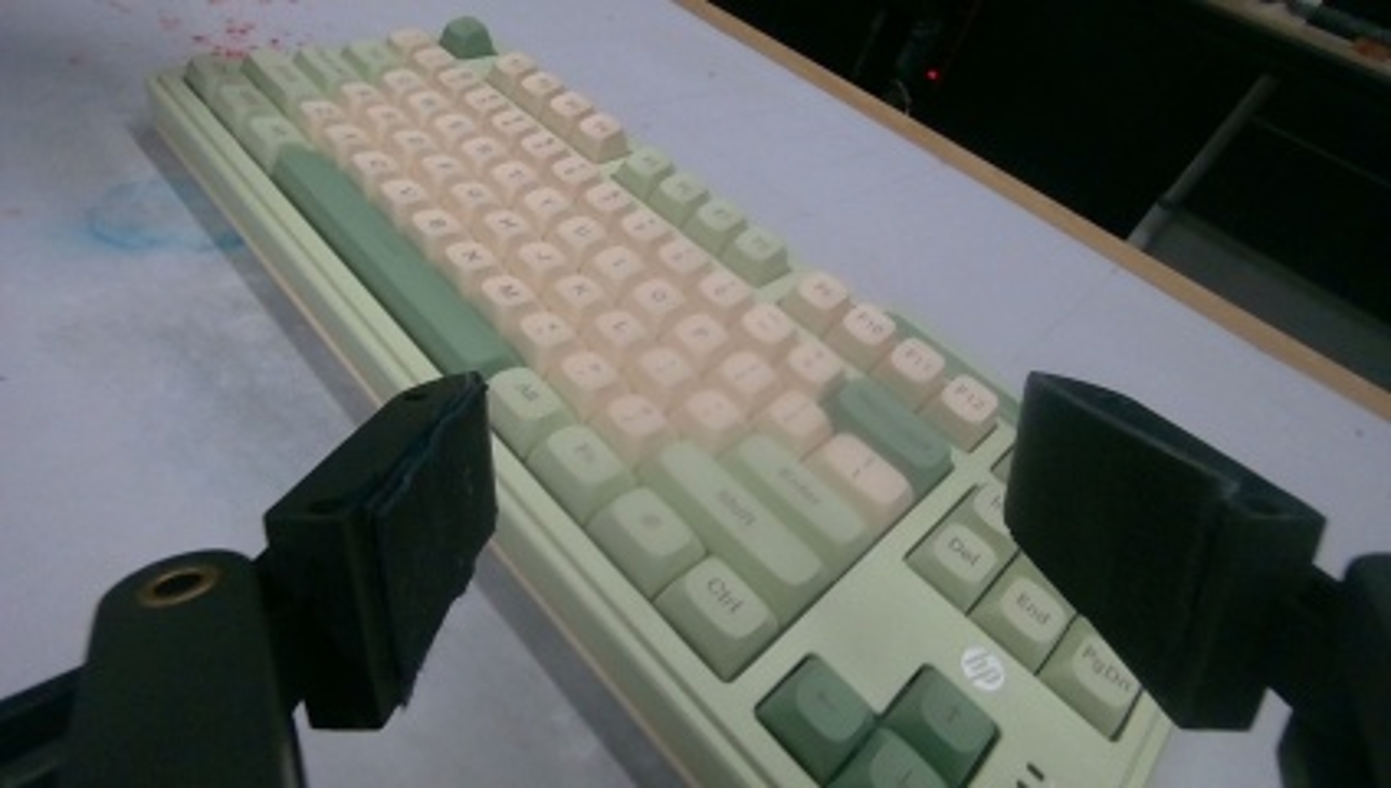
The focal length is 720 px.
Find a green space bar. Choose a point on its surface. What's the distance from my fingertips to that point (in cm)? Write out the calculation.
Where the fingertips would meet: at (750, 435), depth ≈ 11.2 cm
Green space bar: at (447, 326), depth ≈ 18.9 cm
Forward = object depth - fingertip depth = 18.9 - 11.2 = 7.7 cm
Right of the fingertips ≈ -7.4 cm
Down from the fingertips ≈ -2.4 cm
Straight-line distance = √(forward² + right² + down²) = √(7.7² + (-7.4)² + (-2.4)²) = 10.9 cm
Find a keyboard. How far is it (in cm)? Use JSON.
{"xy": [749, 435], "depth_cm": 19.1}
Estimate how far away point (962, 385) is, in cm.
21.0
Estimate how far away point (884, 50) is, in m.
1.772
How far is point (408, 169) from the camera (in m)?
0.244
